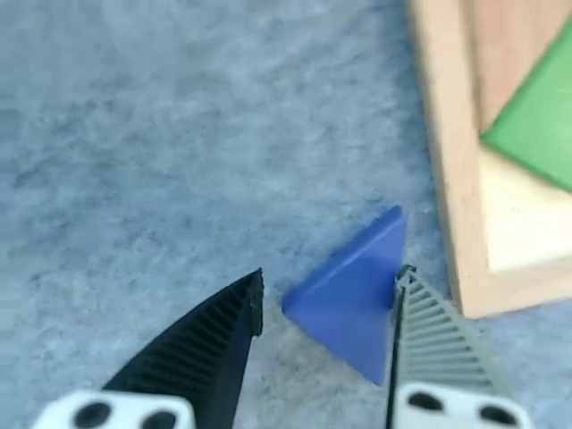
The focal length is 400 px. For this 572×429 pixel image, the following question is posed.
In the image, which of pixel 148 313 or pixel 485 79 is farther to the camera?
pixel 148 313

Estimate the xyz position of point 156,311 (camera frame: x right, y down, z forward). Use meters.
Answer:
(-0.042, 0.032, 0.132)

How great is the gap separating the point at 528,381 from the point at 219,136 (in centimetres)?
14.1

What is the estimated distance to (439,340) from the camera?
3.52 inches

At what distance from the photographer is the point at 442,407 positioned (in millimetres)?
72

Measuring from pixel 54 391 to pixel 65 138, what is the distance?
0.323 feet

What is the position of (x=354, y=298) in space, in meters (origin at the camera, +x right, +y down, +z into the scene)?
(0.021, 0.025, 0.121)

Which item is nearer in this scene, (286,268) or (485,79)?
(485,79)

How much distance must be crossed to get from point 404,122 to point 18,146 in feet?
0.334

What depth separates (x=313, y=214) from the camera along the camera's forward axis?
0.117 m

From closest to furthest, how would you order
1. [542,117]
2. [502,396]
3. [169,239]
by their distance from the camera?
[502,396], [542,117], [169,239]

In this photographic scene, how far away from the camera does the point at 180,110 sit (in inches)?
4.07

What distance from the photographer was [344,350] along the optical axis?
0.434ft

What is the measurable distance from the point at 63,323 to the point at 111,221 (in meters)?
0.045

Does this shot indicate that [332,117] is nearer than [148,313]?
Yes

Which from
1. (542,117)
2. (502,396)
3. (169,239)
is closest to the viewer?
(502,396)

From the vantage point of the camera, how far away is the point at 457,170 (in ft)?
0.336

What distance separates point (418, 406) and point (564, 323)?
0.095 m

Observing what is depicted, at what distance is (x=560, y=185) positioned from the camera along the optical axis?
0.103 m

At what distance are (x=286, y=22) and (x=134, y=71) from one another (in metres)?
0.039

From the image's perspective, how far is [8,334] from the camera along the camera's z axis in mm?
136

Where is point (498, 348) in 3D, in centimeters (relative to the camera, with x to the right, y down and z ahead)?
(7.4, 4.6, 14.1)

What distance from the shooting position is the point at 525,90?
9.2 centimetres
